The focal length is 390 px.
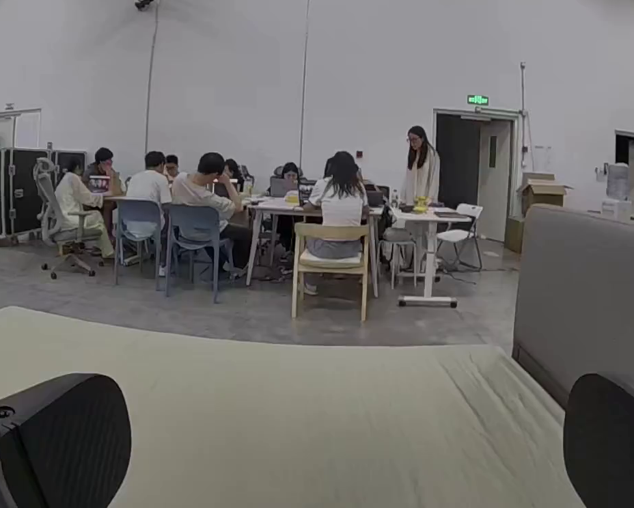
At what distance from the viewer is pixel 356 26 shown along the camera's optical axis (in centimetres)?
535.3

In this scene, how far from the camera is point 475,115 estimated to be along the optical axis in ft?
18.433

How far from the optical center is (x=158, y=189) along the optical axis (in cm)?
326.1

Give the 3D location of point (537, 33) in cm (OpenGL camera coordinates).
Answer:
(380.6, 372.0, -523.6)

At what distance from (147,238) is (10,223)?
2.708 meters

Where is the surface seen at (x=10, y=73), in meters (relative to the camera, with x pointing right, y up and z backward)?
(-6.157, 3.229, -5.571)

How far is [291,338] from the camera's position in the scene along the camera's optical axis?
255.1 cm

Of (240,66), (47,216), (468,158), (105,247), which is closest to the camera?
(47,216)

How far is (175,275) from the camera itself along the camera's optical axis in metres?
3.796

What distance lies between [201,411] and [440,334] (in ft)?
6.777

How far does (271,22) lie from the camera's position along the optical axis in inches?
211.39

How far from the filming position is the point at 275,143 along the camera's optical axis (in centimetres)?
577.0

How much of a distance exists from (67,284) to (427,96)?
5.463 m

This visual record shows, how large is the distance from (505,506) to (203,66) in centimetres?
639.9

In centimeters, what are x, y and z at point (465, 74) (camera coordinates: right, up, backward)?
(237.8, 282.9, -546.6)

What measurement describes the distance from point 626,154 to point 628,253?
8.410m

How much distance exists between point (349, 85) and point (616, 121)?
16.827 feet

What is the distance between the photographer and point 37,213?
469.4cm

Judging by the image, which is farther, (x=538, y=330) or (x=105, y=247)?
(x=105, y=247)

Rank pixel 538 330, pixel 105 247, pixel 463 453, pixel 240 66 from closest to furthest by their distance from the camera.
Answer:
pixel 463 453 < pixel 538 330 < pixel 105 247 < pixel 240 66

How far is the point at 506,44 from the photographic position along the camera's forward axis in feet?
17.441

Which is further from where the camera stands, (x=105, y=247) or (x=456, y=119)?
(x=456, y=119)
